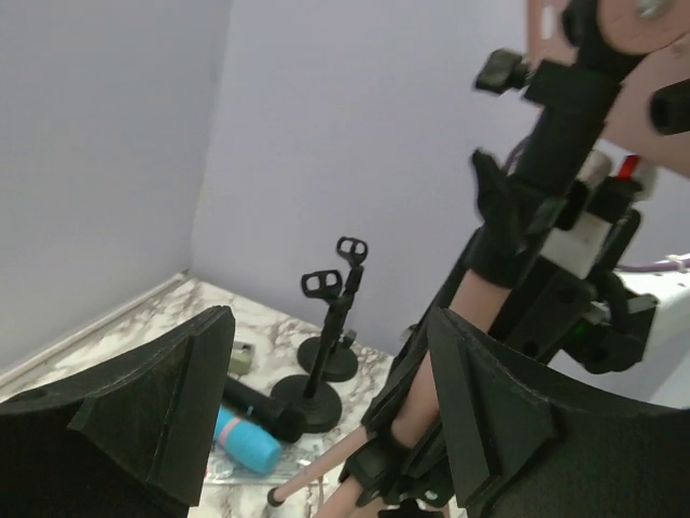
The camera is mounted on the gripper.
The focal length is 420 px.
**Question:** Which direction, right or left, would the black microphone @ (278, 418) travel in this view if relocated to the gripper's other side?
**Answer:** right

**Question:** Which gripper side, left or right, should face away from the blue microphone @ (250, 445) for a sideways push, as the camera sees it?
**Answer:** right

